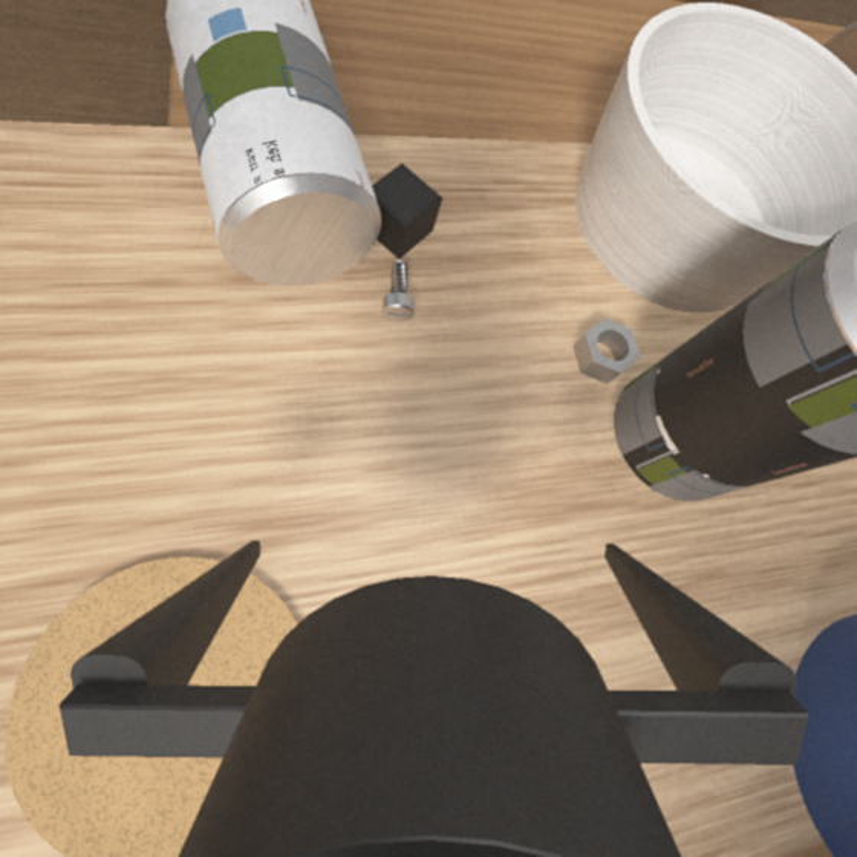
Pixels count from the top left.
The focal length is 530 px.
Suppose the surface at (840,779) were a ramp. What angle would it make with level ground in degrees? 88 deg
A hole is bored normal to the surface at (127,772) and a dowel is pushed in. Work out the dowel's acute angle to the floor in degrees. 90 deg
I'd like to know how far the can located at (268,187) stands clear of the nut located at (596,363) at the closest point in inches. 4.2 inches
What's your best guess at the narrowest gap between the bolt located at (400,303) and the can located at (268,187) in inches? 0.6 inches
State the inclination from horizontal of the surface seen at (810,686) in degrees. 85 deg
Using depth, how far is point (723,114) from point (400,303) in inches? 9.0 inches
